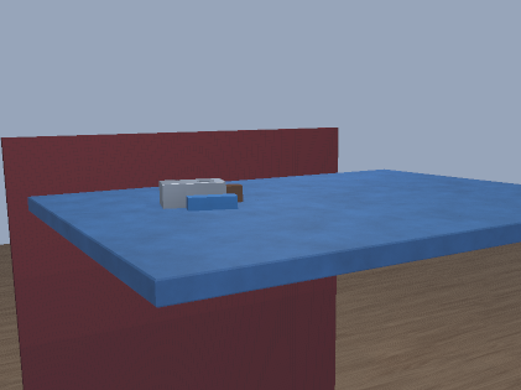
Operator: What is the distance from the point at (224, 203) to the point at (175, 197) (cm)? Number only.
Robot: 8.8
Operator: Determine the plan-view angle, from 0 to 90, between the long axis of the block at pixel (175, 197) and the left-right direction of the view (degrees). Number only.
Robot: 15
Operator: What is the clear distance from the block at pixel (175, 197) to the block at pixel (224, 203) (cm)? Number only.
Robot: 0.8
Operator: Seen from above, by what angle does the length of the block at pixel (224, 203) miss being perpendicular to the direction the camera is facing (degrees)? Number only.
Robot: 13
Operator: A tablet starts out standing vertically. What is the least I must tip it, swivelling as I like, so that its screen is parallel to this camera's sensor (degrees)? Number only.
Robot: 8
